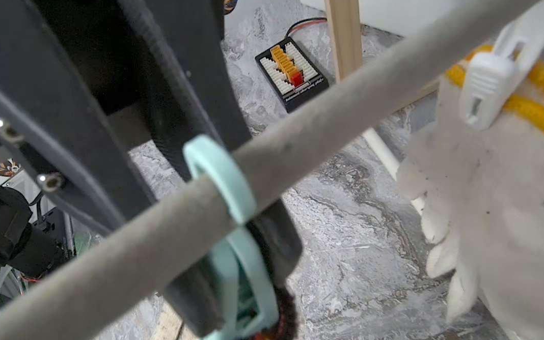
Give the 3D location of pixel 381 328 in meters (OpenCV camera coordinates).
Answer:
(0.098, 0.136, 0.320)

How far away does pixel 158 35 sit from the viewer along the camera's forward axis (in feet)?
0.26

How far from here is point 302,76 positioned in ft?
1.77

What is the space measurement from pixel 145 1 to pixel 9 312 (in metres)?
0.07

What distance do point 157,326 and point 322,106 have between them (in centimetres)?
37.7

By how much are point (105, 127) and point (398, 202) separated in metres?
0.36

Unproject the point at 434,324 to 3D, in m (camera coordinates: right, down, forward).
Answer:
(0.139, 0.127, 0.312)

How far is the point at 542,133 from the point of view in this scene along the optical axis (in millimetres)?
171

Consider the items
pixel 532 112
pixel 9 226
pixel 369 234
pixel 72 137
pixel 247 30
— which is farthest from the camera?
pixel 247 30

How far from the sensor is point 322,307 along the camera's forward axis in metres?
0.34

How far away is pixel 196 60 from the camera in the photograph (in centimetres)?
8.0

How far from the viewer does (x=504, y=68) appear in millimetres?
168

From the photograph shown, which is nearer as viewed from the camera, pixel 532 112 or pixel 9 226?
pixel 532 112

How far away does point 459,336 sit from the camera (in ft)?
0.99

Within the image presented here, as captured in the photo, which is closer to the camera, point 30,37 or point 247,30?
point 30,37

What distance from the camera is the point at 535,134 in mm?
173

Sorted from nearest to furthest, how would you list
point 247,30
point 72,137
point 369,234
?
point 72,137, point 369,234, point 247,30

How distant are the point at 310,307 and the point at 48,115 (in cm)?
32.6

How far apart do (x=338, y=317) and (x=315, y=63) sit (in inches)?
14.77

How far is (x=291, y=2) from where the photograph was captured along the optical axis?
2.296ft

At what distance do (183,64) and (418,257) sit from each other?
13.03 inches

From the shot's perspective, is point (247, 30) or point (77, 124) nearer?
point (77, 124)

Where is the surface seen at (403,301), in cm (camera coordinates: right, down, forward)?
(11.9, 11.4, 32.9)
